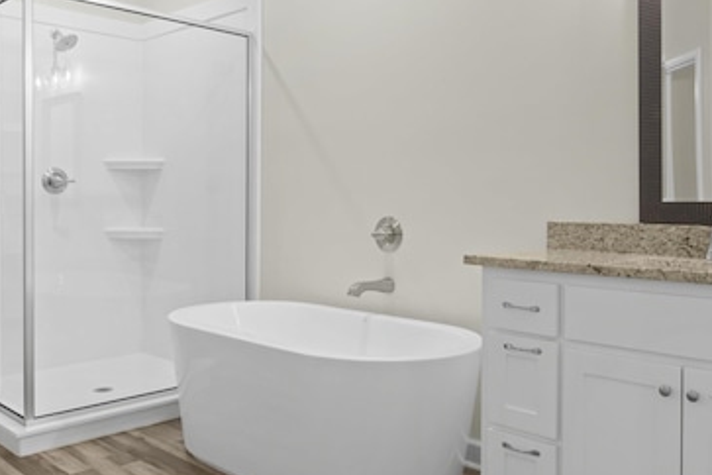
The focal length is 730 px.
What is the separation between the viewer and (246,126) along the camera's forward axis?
3.92 m

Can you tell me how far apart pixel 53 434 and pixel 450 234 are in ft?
6.31

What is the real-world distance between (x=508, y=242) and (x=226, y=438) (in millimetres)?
1342

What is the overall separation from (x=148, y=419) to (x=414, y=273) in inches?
58.0

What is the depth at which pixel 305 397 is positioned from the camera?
2519mm

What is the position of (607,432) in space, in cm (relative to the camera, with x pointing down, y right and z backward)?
(53, 68, -205)

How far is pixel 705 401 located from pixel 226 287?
2.59 m

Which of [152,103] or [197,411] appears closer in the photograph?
[197,411]

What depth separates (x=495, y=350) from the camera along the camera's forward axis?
2278 mm

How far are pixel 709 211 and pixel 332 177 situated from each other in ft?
5.69

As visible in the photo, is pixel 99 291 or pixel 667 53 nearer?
pixel 667 53

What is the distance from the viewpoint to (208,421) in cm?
294

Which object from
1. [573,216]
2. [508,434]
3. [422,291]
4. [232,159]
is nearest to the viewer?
[508,434]

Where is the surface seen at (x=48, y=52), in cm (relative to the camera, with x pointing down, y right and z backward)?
(-85, -142, -323)

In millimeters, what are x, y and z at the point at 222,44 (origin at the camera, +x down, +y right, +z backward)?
(-1044, -722, -3837)

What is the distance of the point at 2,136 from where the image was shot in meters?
3.28

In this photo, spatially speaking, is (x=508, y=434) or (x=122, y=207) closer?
(x=508, y=434)

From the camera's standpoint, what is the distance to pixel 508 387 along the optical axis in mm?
2249

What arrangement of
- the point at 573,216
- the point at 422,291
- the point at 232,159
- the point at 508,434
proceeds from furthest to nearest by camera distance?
the point at 232,159 → the point at 422,291 → the point at 573,216 → the point at 508,434

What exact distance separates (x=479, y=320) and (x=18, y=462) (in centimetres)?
199

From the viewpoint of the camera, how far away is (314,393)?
8.17 ft

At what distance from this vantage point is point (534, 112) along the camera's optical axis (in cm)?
279

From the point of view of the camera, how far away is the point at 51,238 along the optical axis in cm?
335
